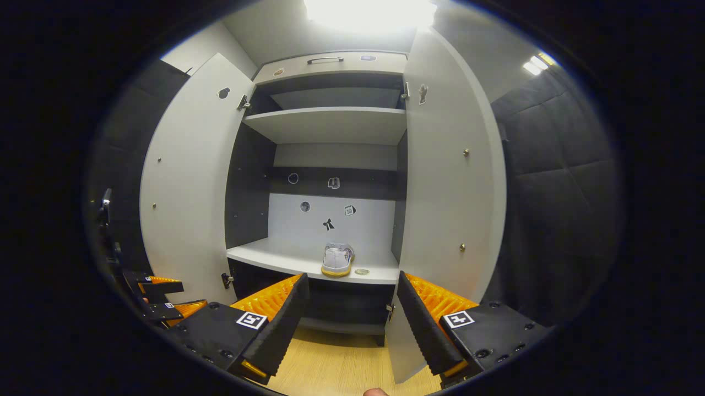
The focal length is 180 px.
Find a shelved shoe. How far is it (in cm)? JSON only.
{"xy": [337, 259], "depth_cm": 35.3}
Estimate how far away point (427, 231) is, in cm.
22.6
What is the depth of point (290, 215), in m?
0.639
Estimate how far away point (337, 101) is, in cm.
53.8
